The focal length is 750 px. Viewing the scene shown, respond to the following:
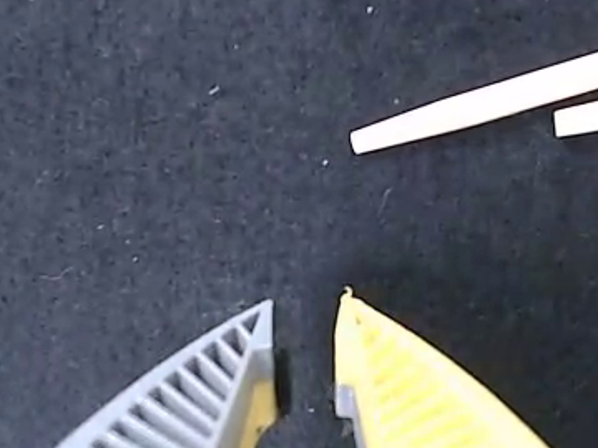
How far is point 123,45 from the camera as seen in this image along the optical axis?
0.143 meters

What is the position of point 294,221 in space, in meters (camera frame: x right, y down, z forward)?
(-0.001, 0.000, 0.135)

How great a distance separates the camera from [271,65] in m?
0.136

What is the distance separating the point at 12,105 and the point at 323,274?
0.227ft

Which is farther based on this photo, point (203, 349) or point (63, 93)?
point (63, 93)

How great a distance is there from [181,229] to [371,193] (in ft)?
0.117

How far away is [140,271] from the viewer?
0.141 meters

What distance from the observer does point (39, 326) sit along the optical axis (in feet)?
0.478

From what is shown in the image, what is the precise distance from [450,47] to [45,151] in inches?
3.08

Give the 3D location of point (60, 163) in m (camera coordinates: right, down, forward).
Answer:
(-0.045, -0.012, 0.145)

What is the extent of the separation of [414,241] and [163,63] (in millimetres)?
57

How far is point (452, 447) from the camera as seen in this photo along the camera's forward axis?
8.9 centimetres

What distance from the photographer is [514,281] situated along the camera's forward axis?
0.413 feet

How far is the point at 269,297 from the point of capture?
135 millimetres

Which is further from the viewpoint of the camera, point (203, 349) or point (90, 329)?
point (90, 329)

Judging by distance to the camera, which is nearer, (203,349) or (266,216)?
(203,349)

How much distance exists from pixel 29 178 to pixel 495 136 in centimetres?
8.7

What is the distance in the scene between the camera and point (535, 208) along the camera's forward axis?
12.5cm

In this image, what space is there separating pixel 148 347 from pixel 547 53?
3.44 inches

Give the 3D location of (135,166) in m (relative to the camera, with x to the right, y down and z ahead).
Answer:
(-0.030, -0.011, 0.142)

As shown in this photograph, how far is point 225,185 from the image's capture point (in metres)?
0.138
